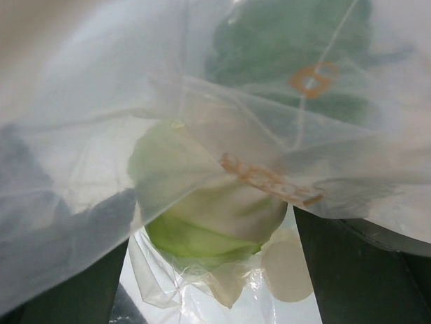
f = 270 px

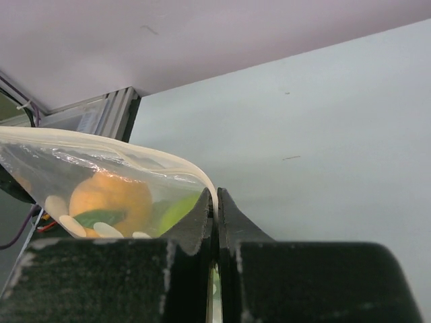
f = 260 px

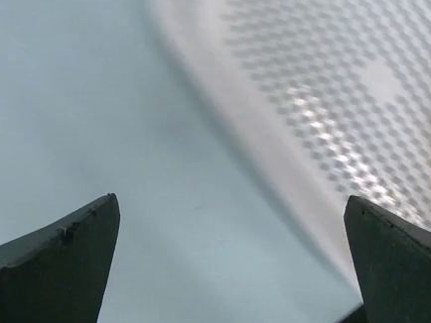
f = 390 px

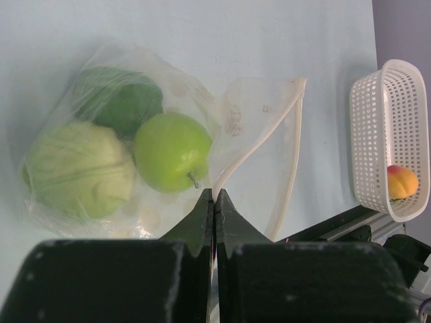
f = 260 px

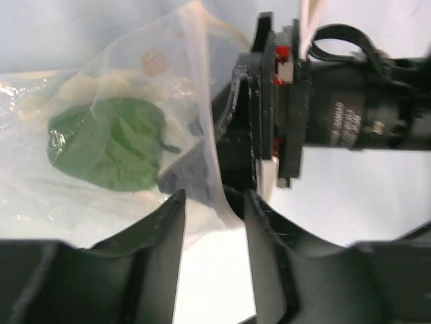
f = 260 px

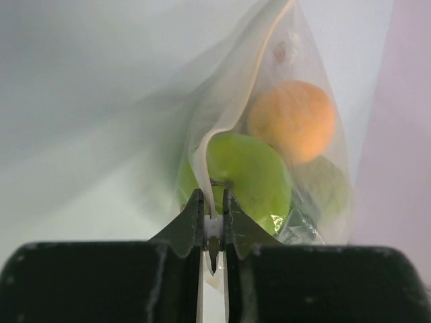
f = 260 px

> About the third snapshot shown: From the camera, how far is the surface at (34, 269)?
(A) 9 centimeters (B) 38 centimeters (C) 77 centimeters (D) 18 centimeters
(A)
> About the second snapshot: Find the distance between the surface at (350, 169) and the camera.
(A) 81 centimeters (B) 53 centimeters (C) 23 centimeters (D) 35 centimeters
(D)
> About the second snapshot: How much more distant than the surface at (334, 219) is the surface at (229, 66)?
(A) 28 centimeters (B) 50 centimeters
(A)
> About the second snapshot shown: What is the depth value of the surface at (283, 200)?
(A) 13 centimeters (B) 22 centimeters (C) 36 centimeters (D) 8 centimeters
(C)
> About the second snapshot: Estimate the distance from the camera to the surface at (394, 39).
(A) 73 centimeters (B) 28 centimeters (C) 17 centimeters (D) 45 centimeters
(D)
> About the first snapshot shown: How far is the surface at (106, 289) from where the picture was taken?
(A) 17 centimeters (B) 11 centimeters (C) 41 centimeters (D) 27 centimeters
(B)
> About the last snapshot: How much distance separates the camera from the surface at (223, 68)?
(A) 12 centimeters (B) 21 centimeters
(B)
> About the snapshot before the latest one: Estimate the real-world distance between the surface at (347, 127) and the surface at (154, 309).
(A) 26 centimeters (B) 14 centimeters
(B)
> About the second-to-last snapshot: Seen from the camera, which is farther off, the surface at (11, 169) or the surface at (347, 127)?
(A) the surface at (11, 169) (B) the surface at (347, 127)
(A)
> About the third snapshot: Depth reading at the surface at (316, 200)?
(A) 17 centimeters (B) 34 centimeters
(B)
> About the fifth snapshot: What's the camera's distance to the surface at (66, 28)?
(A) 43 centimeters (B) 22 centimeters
(B)
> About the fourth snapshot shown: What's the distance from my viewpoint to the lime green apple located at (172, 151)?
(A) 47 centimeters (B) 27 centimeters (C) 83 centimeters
(B)
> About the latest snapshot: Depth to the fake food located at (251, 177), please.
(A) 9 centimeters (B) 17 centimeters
(B)
